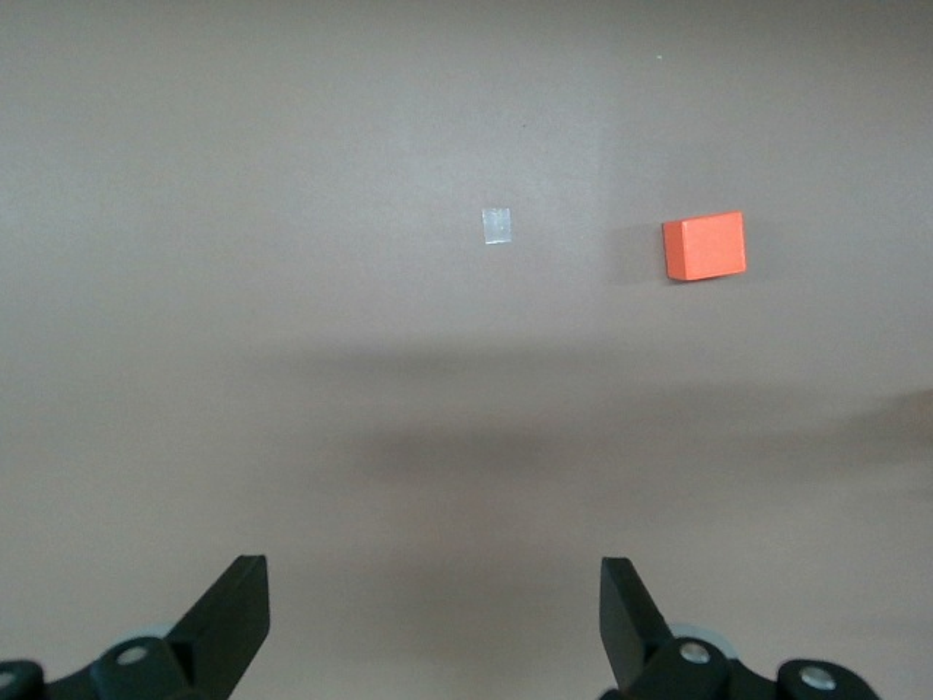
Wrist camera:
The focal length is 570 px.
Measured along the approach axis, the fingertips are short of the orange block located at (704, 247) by 31.0 centimeters.
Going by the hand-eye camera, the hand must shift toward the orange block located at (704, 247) up.
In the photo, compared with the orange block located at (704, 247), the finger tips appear lower.
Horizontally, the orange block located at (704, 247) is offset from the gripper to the right.
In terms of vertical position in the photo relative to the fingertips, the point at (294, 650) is further down.
